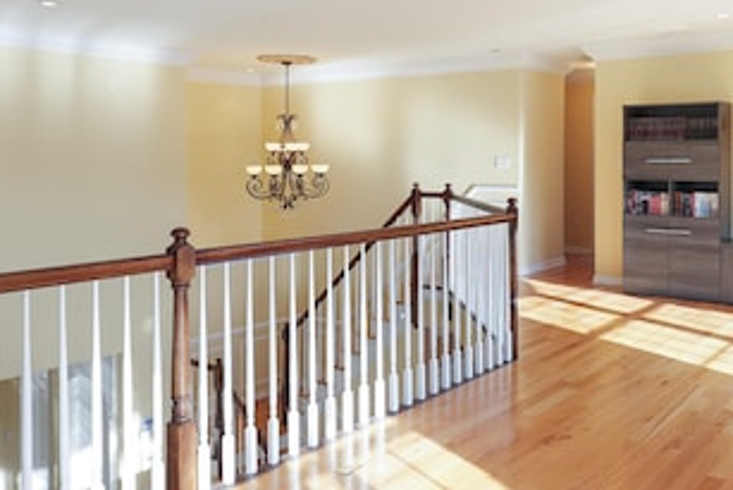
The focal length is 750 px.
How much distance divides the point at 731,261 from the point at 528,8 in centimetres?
291

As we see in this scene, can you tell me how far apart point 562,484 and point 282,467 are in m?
1.18

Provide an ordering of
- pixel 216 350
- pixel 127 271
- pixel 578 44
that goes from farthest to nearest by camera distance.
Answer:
pixel 216 350, pixel 578 44, pixel 127 271

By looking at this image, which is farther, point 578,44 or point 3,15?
point 578,44

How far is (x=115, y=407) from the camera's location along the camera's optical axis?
298 inches

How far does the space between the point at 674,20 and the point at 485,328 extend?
3.13m

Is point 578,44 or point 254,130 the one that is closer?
point 578,44

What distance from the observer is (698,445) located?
3442 mm

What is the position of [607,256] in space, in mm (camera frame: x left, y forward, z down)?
(-2524, 7633, 114)

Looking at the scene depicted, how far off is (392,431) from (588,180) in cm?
670

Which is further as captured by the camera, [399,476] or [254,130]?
[254,130]

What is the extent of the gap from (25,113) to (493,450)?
212 inches

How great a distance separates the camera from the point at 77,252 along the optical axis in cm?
739

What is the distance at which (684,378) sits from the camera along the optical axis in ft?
14.5

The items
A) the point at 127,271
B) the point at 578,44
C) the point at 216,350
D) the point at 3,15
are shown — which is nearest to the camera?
the point at 127,271

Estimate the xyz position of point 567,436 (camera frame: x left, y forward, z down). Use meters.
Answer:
(-0.97, 3.62, 0.90)

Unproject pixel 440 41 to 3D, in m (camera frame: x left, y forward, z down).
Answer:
(-0.73, 7.08, -1.98)

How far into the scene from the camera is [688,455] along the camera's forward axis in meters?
3.33

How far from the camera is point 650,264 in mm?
6817

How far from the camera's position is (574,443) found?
11.6ft

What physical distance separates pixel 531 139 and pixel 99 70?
14.8ft

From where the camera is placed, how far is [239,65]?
9170 millimetres

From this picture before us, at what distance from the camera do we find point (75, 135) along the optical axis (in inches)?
286
